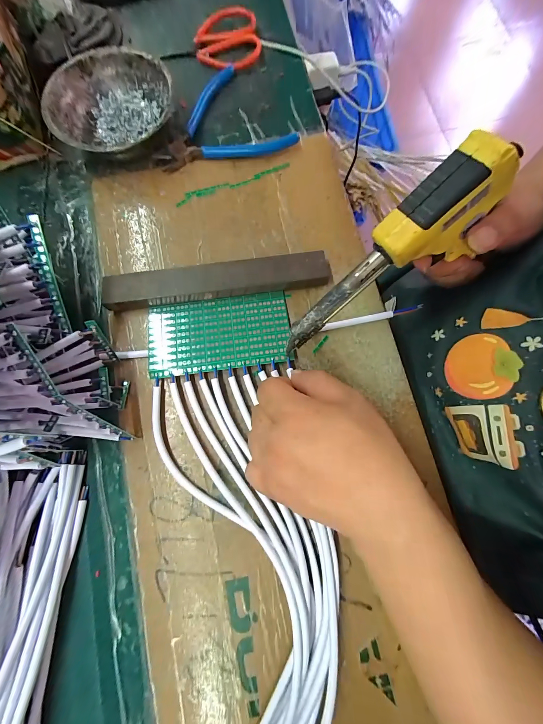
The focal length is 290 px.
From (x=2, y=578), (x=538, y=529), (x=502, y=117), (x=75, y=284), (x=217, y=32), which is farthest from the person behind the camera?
(x=502, y=117)

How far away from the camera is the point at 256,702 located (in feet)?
0.703

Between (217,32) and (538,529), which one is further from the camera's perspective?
(217,32)

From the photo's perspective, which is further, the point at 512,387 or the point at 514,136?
the point at 514,136

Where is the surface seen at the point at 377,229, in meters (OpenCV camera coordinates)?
(0.071, -0.088, 0.190)

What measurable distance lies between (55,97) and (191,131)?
0.134 meters

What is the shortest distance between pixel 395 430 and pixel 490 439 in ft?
0.220

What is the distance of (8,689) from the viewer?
20.2cm

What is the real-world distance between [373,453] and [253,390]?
11.7 centimetres

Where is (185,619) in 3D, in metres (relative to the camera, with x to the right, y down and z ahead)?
(-0.067, 0.201, 0.223)

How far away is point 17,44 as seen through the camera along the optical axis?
0.978 ft

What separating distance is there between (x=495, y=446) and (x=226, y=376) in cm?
21.0

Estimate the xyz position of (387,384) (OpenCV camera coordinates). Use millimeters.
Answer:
(105, 21, 259)

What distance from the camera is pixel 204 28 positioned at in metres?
0.334

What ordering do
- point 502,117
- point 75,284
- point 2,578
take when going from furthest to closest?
point 502,117 → point 75,284 → point 2,578

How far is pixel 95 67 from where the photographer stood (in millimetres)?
302

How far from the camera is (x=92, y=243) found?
0.293m

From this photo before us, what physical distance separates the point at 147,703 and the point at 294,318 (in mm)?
328

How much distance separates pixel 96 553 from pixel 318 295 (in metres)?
0.297

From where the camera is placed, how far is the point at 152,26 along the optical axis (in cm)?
35.8

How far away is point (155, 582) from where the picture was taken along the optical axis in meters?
0.230

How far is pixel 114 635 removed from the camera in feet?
0.740

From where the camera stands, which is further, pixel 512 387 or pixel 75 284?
pixel 75 284
